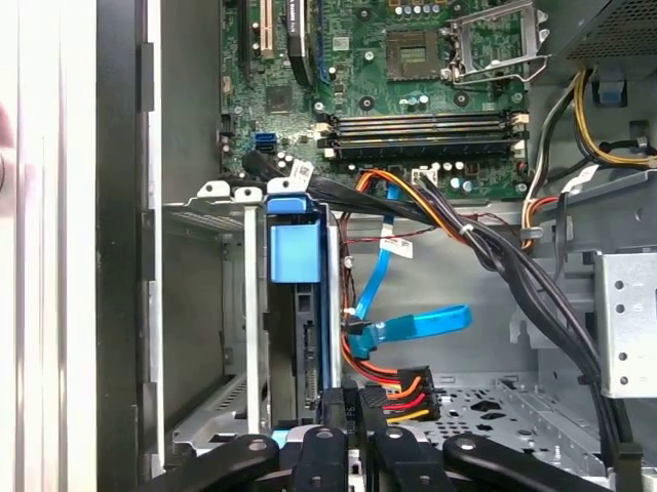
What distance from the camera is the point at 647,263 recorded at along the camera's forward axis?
0.169 meters

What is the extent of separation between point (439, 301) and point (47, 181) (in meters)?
0.363

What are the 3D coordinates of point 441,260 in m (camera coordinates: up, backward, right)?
(-0.008, -0.337, 0.096)

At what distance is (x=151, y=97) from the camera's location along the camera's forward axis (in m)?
0.181

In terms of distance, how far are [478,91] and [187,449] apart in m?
0.316

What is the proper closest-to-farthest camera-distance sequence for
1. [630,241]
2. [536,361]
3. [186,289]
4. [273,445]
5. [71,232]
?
[273,445], [630,241], [186,289], [536,361], [71,232]

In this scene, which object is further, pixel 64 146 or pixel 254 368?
pixel 64 146

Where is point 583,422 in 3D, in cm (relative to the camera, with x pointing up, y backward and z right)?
(-10.5, -24.5, 15.7)

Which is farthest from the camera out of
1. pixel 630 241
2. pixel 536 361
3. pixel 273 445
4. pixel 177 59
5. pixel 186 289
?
pixel 536 361

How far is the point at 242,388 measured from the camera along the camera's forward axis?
27.8 centimetres

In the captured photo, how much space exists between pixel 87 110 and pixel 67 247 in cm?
12.6

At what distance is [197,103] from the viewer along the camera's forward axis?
0.263 metres

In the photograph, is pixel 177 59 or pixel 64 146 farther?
pixel 64 146

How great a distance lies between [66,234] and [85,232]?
0.061 ft

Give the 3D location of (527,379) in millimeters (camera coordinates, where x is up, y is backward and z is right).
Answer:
(-103, -322, 160)

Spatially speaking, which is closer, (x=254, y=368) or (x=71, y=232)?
(x=254, y=368)

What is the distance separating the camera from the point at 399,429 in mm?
116

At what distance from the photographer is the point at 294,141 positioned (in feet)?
1.082

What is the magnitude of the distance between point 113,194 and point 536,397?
0.999ft

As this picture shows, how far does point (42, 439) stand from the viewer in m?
0.356

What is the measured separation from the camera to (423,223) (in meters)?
0.280

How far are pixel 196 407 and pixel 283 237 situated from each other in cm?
13.5

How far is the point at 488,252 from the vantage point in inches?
10.10
